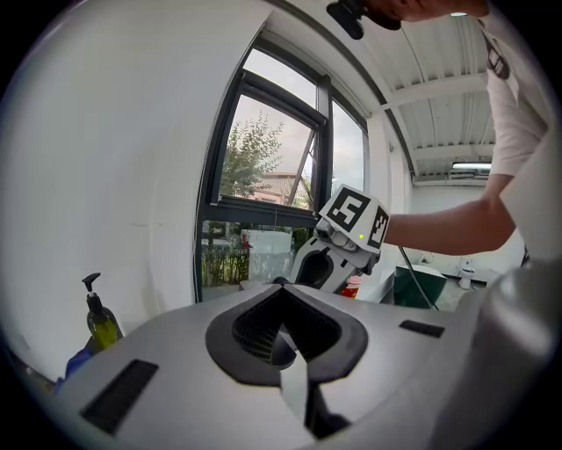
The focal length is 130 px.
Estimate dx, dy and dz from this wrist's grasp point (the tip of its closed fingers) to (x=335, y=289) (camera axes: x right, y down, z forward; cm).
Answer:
(6.5, 4.0, 5.3)

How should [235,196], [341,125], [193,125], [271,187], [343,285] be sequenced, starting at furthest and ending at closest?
[341,125] → [271,187] → [235,196] → [193,125] → [343,285]

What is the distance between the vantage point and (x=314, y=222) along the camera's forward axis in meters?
0.91

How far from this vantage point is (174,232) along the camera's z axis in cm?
26.8

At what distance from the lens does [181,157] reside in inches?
10.36

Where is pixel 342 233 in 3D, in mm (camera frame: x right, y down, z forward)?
(88, 17, 180)

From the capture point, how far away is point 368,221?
0.458 feet

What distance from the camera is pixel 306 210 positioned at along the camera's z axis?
33.80 inches

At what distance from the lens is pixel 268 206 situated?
0.70 meters

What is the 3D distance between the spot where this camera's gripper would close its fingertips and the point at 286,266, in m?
0.96

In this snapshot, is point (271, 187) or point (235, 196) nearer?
point (235, 196)

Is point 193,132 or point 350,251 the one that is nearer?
point 350,251

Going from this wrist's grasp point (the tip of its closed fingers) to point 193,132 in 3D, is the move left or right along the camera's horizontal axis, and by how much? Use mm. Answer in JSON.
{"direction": "left", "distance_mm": 238}

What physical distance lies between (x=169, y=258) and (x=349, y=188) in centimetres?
40.6

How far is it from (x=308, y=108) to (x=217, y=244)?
113.9cm

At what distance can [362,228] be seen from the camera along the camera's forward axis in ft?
0.47

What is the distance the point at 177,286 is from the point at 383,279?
2.04m

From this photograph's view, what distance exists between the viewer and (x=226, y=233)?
76.4cm

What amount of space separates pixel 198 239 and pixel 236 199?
249 millimetres

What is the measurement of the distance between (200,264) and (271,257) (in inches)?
20.01

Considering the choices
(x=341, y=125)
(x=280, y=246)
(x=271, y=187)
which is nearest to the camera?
(x=271, y=187)

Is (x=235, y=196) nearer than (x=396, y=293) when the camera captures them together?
Yes

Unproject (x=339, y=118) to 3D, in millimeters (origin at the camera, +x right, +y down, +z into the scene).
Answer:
(683, -1226, 1263)

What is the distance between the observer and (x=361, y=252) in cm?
16.2

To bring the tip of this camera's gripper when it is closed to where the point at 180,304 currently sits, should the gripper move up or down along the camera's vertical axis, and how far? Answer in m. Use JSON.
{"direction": "down", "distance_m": 0.172}

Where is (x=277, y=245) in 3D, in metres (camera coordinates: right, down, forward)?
(-0.034, 0.176, 0.953)

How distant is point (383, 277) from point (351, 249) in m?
1.98
